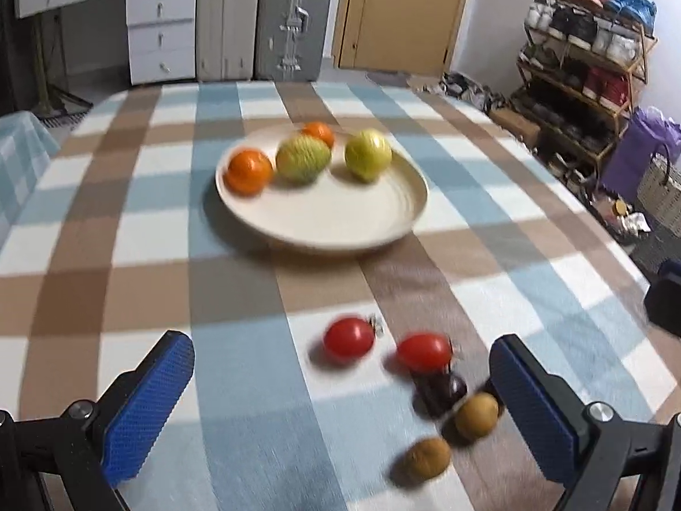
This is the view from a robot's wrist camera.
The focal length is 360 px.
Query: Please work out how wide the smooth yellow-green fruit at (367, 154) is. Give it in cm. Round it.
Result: 5 cm
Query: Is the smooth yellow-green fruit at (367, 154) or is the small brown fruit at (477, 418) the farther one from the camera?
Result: the smooth yellow-green fruit
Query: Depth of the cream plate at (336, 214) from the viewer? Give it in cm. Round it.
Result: 32 cm
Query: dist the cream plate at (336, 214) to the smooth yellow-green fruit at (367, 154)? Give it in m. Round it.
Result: 0.07 m
